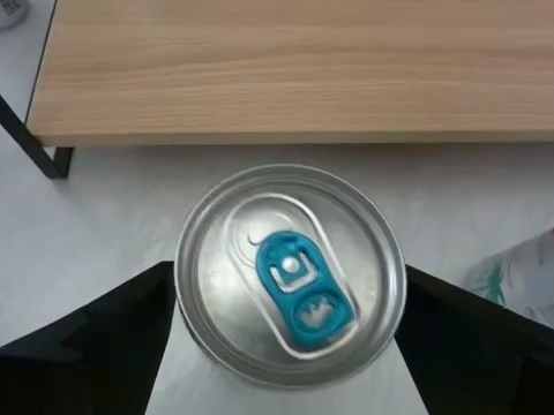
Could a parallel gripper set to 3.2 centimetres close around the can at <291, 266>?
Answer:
No
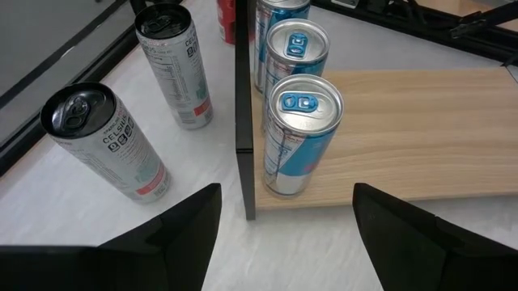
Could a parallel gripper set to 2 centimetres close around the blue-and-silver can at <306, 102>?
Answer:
No
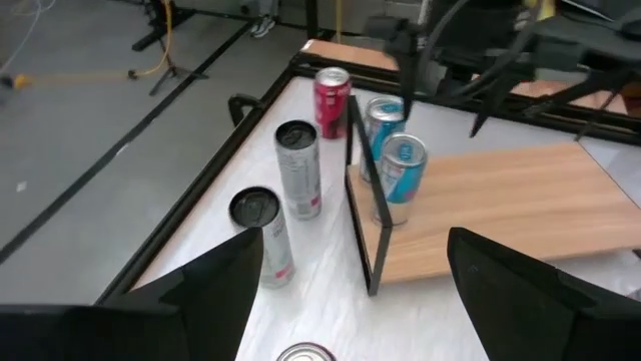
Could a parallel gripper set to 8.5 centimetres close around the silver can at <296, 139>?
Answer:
Yes
